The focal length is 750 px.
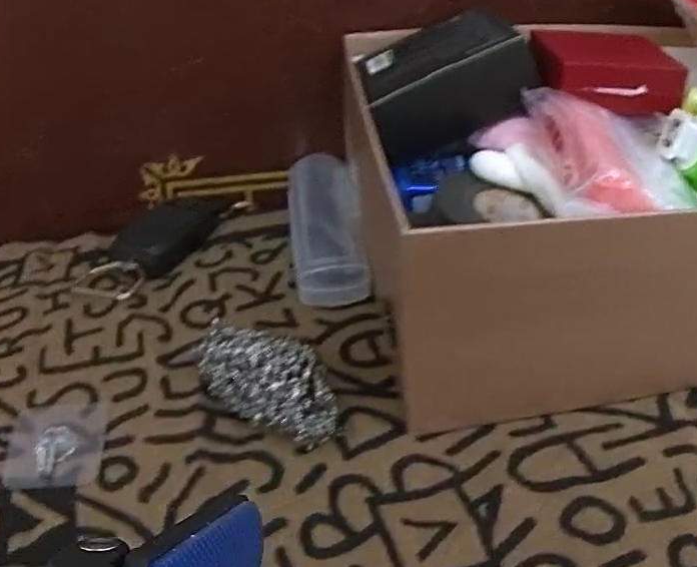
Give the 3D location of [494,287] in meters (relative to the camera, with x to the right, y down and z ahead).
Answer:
(0.062, 0.001, 0.314)

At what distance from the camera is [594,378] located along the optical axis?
356mm

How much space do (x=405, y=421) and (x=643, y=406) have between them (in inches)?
4.93

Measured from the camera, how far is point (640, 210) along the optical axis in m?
0.329

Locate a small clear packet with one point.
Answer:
[56,442]

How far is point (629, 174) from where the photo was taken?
1.086 feet

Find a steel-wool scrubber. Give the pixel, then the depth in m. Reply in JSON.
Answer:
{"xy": [266, 382], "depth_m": 0.356}

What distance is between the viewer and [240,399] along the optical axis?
35.9 centimetres

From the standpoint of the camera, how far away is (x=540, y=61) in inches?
17.03

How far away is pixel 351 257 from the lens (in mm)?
447

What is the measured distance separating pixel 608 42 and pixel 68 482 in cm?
39.8

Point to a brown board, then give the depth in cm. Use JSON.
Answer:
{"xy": [171, 41], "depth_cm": 50.4}

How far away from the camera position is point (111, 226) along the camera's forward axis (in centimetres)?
57.1

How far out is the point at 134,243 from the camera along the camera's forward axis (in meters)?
0.487

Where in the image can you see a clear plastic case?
(326, 231)

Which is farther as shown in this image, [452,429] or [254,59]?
[254,59]

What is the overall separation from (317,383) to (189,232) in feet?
0.623

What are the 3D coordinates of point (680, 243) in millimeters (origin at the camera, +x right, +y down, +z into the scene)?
(147, -19, 310)

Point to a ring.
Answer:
(135,270)

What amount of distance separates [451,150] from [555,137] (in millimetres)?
85

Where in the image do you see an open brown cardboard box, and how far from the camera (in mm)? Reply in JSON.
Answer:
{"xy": [652, 292], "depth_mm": 327}

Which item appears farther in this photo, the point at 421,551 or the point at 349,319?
the point at 349,319

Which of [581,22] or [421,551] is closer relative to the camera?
[421,551]
